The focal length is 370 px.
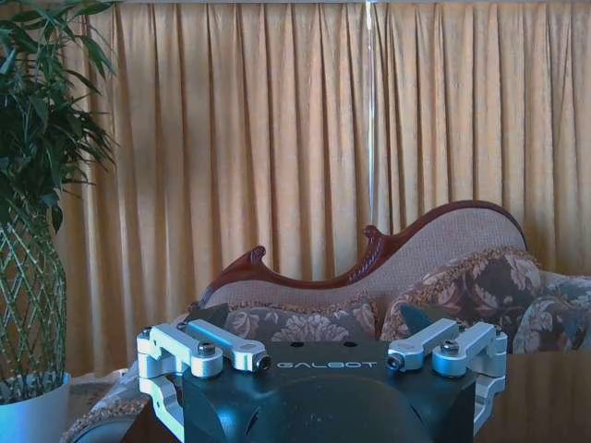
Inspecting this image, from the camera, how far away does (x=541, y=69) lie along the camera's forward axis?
7.786ft

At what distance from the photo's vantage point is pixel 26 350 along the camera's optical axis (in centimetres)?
157.0

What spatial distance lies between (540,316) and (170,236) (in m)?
1.95

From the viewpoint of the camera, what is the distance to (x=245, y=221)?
226.9 centimetres

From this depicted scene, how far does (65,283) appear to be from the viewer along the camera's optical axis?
5.433ft

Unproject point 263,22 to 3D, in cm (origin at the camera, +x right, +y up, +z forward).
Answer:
(-20.5, 125.1, 222.3)

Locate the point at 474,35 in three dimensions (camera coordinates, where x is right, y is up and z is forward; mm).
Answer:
(1148, 1236, 2339)

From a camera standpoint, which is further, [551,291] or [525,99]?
[525,99]

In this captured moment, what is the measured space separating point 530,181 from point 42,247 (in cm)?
282.4

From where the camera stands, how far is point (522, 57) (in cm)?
236.2

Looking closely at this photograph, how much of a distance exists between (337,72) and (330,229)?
3.215ft

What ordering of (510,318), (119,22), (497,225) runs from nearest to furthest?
1. (510,318)
2. (497,225)
3. (119,22)

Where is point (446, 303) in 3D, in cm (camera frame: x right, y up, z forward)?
(62.6, -32.3, 151.8)

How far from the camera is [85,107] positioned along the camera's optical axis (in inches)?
84.69

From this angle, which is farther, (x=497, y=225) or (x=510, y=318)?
(x=497, y=225)

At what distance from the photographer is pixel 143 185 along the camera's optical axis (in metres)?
2.22

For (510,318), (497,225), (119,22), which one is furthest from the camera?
(119,22)

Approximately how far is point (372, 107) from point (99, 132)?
1552 mm

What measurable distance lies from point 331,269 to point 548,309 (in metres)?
1.22

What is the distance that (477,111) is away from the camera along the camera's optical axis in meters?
2.36

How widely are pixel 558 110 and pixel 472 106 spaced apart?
59.1 cm

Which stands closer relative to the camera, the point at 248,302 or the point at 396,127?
the point at 248,302

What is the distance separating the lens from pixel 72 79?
212.2 centimetres
